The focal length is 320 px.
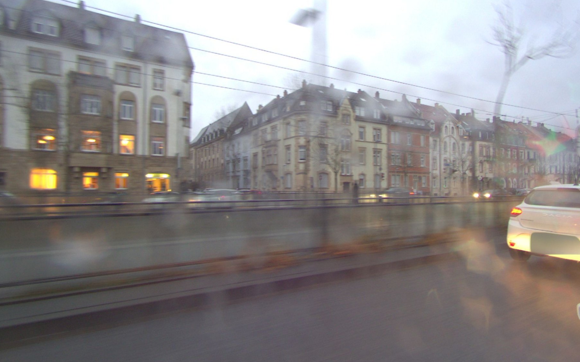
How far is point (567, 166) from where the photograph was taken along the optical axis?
5051mm

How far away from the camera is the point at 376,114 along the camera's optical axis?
5217 cm

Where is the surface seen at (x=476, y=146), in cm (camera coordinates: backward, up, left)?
(-6663, 688, -3891)

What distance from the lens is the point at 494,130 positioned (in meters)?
10.2

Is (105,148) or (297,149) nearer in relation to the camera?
(105,148)

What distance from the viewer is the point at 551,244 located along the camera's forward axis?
16.4 ft

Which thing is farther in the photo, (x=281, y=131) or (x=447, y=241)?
(x=281, y=131)

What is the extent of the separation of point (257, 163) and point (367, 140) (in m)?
18.9

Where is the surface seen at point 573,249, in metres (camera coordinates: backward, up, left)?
(-4.82, -0.99, -4.23)

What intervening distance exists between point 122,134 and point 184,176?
29.8 ft

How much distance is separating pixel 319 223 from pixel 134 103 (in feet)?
110

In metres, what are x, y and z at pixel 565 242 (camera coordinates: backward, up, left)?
(-4.90, -0.89, -4.19)

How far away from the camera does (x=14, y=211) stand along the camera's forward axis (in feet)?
42.3

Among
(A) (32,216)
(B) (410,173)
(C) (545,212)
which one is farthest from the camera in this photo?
(B) (410,173)

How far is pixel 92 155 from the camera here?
30.4 metres

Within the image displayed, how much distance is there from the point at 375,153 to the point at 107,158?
38236mm

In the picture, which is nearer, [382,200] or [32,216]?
[382,200]

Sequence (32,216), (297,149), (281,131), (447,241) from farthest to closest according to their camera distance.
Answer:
(281,131) > (297,149) > (32,216) > (447,241)

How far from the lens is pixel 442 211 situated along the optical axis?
753 centimetres

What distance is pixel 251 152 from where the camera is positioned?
189ft

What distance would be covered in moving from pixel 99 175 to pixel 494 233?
34.5m

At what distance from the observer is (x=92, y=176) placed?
122ft

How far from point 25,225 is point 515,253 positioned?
1387cm
